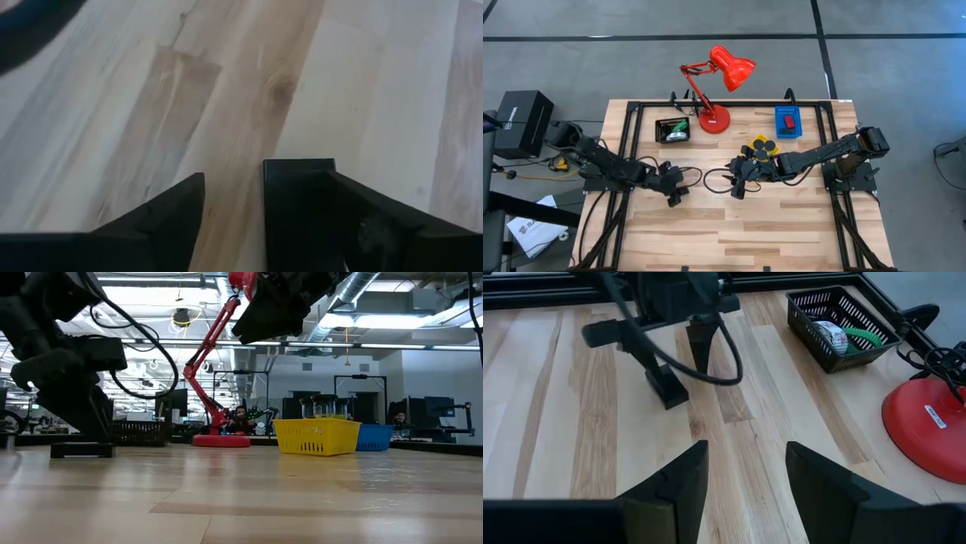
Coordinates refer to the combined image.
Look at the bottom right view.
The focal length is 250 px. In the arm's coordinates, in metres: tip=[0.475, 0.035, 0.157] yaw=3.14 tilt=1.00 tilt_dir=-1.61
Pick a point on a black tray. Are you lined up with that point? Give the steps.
Black tray: pixel (815, 306)
Where the gripper would land if lowered straight down: (727, 528)
Offset right in the picture ≈ 0.156 m
Offset up in the picture ≈ 0.354 m
Picture right, in the arm's axes = (cos(yaw), sin(yaw)) = (cos(3.14), sin(3.14)) = (-1.000, 0.002)
Picture up, in the arm's axes = (-sin(yaw), cos(yaw)) = (-0.002, -1.000)
Move = offset right × picture right + offset up × picture up = 0.156 × (-1.000, 0.002) + 0.354 × (-0.002, -1.000) = (-0.157, -0.354) m
Goal = tip + move = (0.475, 0.035) + (-0.157, -0.354) = (0.318, -0.319) m
Length of the move = √((-0.157)² + (-0.354)²) = 0.387 m
Lined up (within 0.02 m)? 0.387 ≥ 0.02, so no
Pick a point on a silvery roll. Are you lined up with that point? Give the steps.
Silvery roll: pixel (830, 334)
Where the gripper would land if lowered straight down: (727, 528)
Offset right in the picture ≈ 0.144 m
Offset up in the picture ≈ 0.239 m
Picture right, in the arm's axes = (cos(yaw), sin(yaw)) = (cos(3.14), sin(3.14)) = (-1.000, 0.002)
Picture up, in the arm's axes = (-sin(yaw), cos(yaw)) = (-0.002, -1.000)
Move = offset right × picture right + offset up × picture up = 0.144 × (-1.000, 0.002) + 0.239 × (-0.002, -1.000) = (-0.144, -0.239) m
Goal = tip + move = (0.475, 0.035) + (-0.144, -0.239) = (0.331, -0.204) m
Length of the move = √((-0.144)² + (-0.239)²) = 0.279 m
Lined up (within 0.02 m)? 0.279 ≥ 0.02, so no
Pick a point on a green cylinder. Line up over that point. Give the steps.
Green cylinder: pixel (861, 334)
Where the gripper would land if lowered straight down: (727, 528)
Offset right in the picture ≈ 0.201 m
Offset up in the picture ≈ 0.259 m
Picture right, in the arm's axes = (cos(yaw), sin(yaw)) = (cos(3.14), sin(3.14)) = (-1.000, 0.002)
Picture up, in the arm's axes = (-sin(yaw), cos(yaw)) = (-0.002, -1.000)
Move = offset right × picture right + offset up × picture up = 0.201 × (-1.000, 0.002) + 0.259 × (-0.002, -1.000) = (-0.202, -0.259) m
Goal = tip + move = (0.475, 0.035) + (-0.202, -0.259) = (0.273, -0.224) m
Length of the move = √((-0.202)² + (-0.259)²) = 0.328 m
Lined up before moving (within 0.02 m)? 0.328 ≥ 0.02, so no
